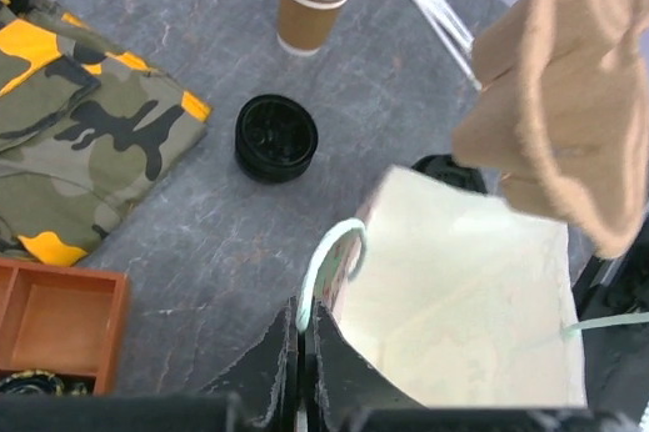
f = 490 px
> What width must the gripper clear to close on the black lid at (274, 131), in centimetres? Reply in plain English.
The width across the black lid at (274, 131) works out to 9.0 centimetres.
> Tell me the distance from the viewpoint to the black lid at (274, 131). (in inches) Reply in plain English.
From the lens, the black lid at (274, 131) is about 21.2 inches away.
